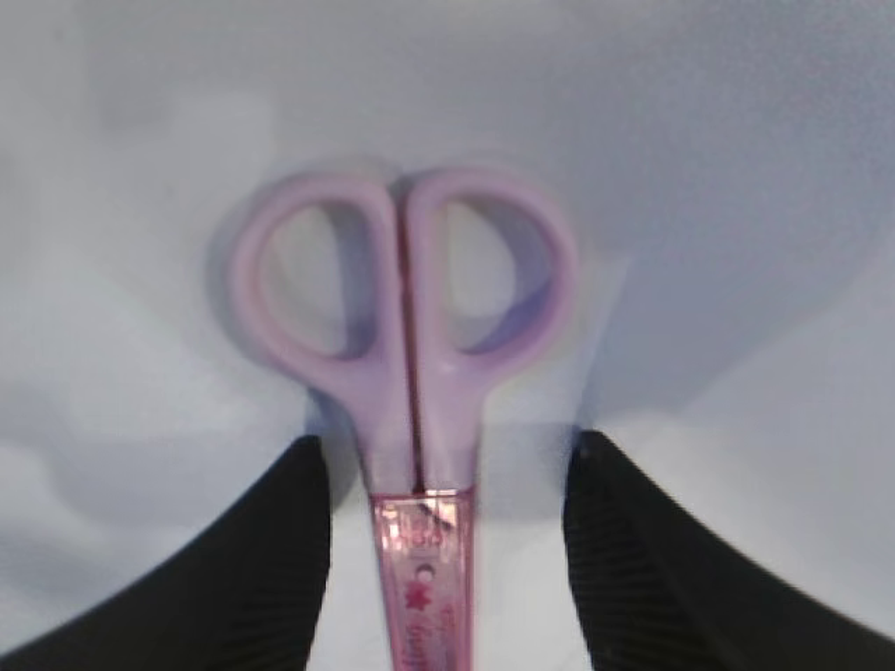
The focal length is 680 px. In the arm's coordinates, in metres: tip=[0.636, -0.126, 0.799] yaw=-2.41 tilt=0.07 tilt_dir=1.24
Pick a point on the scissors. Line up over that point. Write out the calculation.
Scissors: pixel (416, 357)
Going straight down, the gripper lands at: (443, 453)
Error right in the image ≈ -0.005 m
Error up in the image ≈ 0.022 m
Image right, in the arm's axes = (cos(yaw), sin(yaw)) = (cos(-2.41), sin(-2.41)) = (-0.744, -0.668)
Image up, in the arm's axes = (-sin(yaw), cos(yaw)) = (0.668, -0.744)
Move = error right · image right + error up · image up = -0.005 · (-0.744, -0.668) + 0.022 · (0.668, -0.744) = (0.018, -0.013) m
Target = tip + move = (0.636, -0.126) + (0.018, -0.013) = (0.654, -0.139) m
Length of the move = √(0.018² + (-0.013)²) = 0.022 m
Lined up before moving (within 0.02 m)? 0.022 ≥ 0.02, so no
